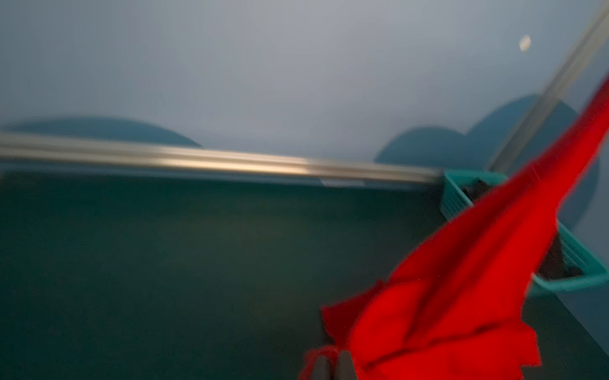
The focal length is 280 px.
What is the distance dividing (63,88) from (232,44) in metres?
0.271

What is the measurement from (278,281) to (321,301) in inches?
3.12

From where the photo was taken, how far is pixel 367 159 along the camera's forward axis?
713 millimetres

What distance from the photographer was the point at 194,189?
0.593 meters

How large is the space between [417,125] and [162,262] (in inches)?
23.65

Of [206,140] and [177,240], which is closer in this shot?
[177,240]

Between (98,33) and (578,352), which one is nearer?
(98,33)

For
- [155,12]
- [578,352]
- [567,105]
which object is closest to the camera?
[155,12]

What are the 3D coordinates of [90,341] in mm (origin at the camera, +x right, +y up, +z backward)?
(-266, -179, -378)

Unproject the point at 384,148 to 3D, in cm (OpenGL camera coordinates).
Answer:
(20.7, 9.7, -70.3)

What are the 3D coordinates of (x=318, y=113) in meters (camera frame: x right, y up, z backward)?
(0.032, 0.153, -0.605)

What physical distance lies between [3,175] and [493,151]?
43.49 inches

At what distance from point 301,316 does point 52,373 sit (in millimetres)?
303

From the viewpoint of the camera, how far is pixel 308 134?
2.091 ft

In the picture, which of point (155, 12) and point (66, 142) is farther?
point (66, 142)

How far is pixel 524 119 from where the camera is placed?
2.312ft

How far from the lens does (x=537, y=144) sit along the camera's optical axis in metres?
0.698

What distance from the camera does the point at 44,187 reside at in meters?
0.528

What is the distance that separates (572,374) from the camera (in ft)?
1.503

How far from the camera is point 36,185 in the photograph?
1.735ft

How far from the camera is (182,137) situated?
1.913 feet

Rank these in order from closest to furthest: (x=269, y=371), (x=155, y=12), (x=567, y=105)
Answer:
(x=269, y=371)
(x=155, y=12)
(x=567, y=105)

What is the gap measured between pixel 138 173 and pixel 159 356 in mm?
339
